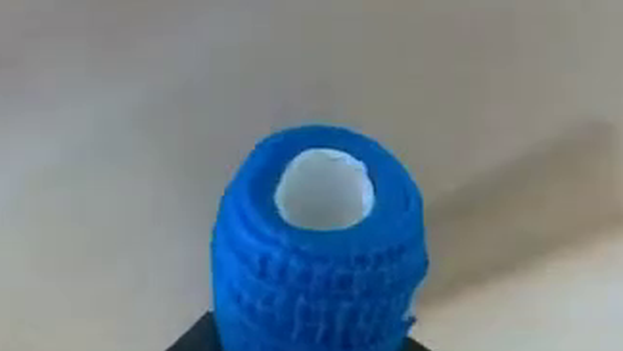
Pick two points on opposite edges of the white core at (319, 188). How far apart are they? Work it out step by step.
True span ≈ 1.3 cm
Edges: (276, 188), (372, 188)
Apparent span = 372 − 276 = 96 px
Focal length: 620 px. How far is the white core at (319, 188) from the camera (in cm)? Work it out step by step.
Distance from the camera = focal length × true span ÷ apparent span = 620 × 1.3 ÷ 96 = 8.4 cm
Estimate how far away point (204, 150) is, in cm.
11.1
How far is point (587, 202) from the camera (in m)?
0.126
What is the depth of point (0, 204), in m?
0.114
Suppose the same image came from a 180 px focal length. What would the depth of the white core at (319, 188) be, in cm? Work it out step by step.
Distance from the camera = focal length × true span ÷ apparent span = 180 × 1.3 ÷ 96 = 2.4 cm
